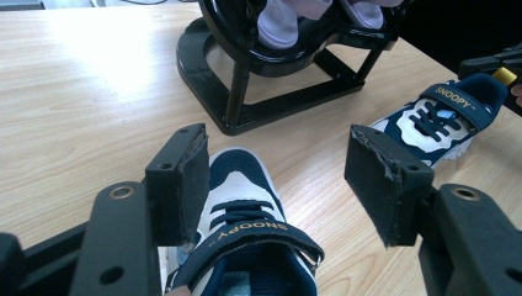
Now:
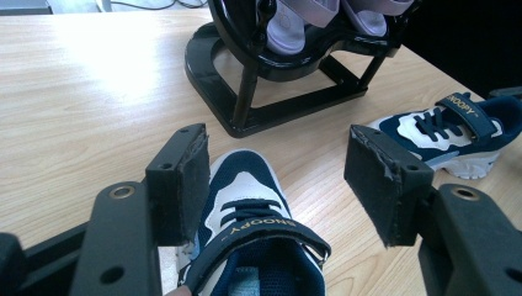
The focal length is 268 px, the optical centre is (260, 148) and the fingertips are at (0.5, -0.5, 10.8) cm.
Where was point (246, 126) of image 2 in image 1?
[239, 123]
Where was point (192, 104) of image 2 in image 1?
[184, 101]
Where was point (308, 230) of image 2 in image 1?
[300, 232]
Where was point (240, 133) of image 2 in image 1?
[233, 131]
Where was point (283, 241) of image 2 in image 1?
[274, 245]
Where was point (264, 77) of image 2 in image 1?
[255, 72]
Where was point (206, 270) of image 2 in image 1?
[192, 278]
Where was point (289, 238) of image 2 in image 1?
[280, 243]
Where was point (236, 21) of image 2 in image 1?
[226, 14]
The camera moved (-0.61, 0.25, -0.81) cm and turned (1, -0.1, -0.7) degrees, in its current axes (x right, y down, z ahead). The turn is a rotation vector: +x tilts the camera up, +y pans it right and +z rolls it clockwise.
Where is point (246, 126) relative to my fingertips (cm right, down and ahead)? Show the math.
In image 1: (239, 123)
Lens distortion: small
Without the rotation = (239, 123) rotated by (-1, 0.1, 0.7) degrees = (240, 127)
Disparity in x = 240 - 246 = -6 px, too small to triangulate
Depth by eye ≈ 31.8 cm
Right of the camera = (x - centre x) · depth / focal length = (246 - 260) · 31.8 / 268 = -1.7 cm
Down from the camera = (y - centre y) · depth / focal length = (126 - 148) · 31.8 / 268 = -2.6 cm
Offset = (right, down, depth) - fingertips = (-1.7, -2.6, 31.8) - (0.5, -0.5, 10.8) = (-2.2, -2.1, 21.0) cm
Is that point where the fingertips would close? no
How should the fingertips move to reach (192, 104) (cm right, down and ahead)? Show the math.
In image 1: (184, 101)
Lens distortion: small
Without the rotation = (184, 101) rotated by (-1, 0.1, 0.7) degrees = (185, 105)
Disparity in x = 185 - 192 = -7 px, too small to triangulate
Depth by eye ≈ 33.5 cm
Right of the camera = (x - centre x) · depth / focal length = (192 - 260) · 33.5 / 268 = -8.5 cm
Down from the camera = (y - centre y) · depth / focal length = (104 - 148) · 33.5 / 268 = -5.5 cm
Offset = (right, down, depth) - fingertips = (-8.5, -5.5, 33.5) - (0.5, -0.5, 10.8) = (-9.0, -5.0, 22.7) cm
Is that point where the fingertips would close? no
